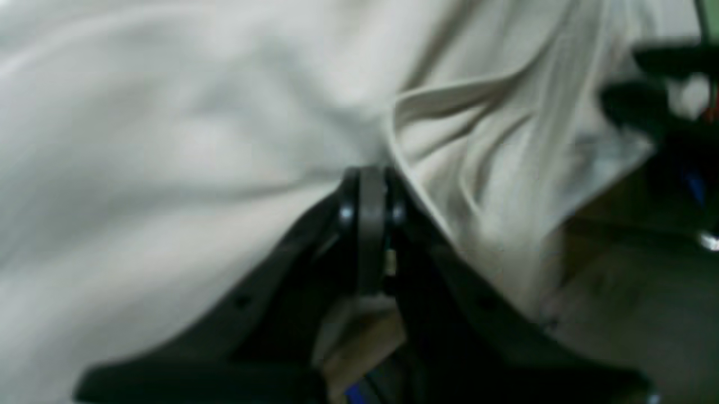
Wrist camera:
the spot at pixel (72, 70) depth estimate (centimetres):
8.7
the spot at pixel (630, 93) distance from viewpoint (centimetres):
17.2
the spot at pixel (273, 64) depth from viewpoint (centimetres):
11.0
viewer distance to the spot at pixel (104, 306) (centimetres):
9.9
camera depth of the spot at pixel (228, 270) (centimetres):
11.1
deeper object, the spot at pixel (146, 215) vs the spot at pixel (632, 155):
spot at pixel (632, 155)
